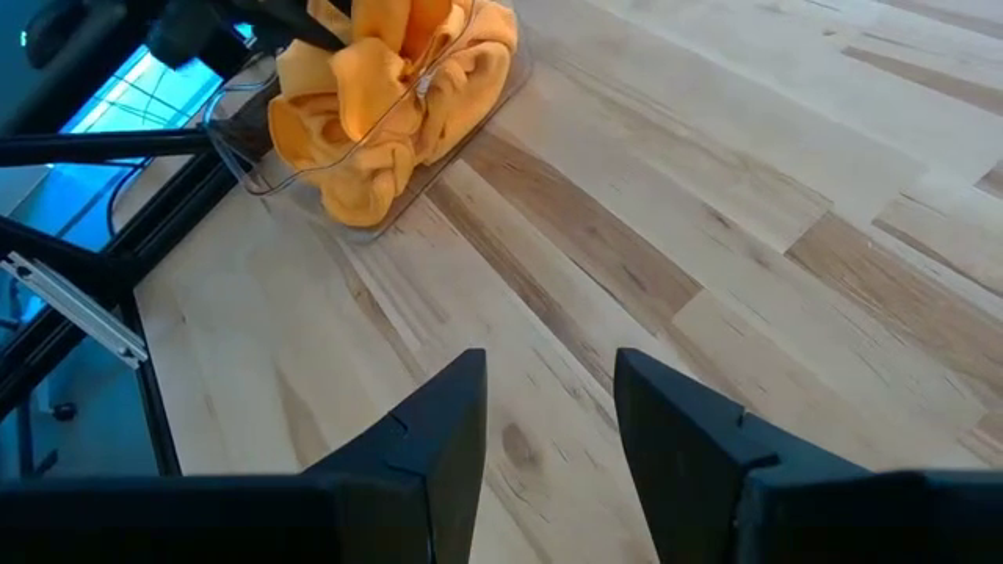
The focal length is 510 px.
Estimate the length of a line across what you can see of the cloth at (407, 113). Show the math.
True span ≈ 17.5 cm
Edge pixels: (268, 113), (486, 113)
Span in pixels = 486 - 268 = 218 px
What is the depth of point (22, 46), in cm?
81.0
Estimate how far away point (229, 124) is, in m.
0.56
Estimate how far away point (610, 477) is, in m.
0.29
